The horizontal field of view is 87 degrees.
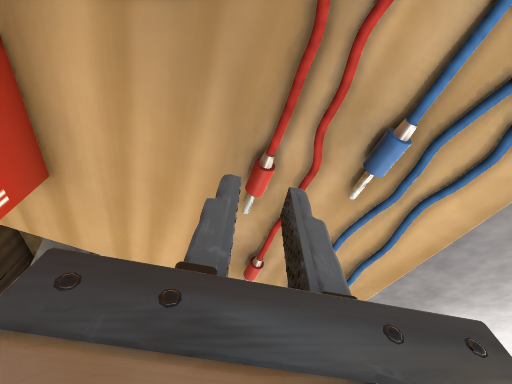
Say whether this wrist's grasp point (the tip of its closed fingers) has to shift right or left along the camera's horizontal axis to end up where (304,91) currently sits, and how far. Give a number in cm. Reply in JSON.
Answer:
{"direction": "right", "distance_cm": 2.6}

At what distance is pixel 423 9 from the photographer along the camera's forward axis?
0.418 ft

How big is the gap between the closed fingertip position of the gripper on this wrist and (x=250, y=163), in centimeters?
6.1

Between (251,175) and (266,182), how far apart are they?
0.01 m

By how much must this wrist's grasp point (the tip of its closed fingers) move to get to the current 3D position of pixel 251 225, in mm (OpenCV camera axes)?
(-7, 30, 107)

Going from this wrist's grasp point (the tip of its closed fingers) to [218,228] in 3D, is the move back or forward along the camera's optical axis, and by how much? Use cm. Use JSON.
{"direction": "back", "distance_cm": 5.2}

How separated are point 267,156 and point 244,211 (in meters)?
0.06

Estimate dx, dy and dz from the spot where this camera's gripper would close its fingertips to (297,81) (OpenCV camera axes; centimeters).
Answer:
(2.1, -6.6, 0.0)

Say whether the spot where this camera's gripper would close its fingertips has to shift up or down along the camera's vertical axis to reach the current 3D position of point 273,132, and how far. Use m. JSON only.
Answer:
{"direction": "up", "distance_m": 0.044}

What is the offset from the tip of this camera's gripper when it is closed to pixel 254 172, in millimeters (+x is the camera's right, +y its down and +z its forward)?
(-4, -17, 43)

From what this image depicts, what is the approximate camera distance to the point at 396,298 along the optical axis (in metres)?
1.79

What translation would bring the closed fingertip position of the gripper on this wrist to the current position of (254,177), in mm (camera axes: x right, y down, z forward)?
(-4, -13, 45)

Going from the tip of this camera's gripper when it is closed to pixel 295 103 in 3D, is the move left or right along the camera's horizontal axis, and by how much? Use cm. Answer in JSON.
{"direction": "right", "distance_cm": 2.1}

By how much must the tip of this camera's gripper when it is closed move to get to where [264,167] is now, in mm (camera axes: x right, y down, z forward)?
(3, -20, 39)

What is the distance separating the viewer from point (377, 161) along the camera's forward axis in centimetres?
17.1

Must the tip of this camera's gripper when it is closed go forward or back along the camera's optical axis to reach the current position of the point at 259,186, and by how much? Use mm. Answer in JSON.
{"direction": "forward", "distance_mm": 49}

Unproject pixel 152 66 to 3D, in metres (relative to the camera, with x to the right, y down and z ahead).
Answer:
(-0.065, -0.079, 0.168)

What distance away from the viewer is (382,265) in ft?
0.88

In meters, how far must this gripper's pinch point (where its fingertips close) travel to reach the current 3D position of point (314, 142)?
0.06

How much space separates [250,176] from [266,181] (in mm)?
13
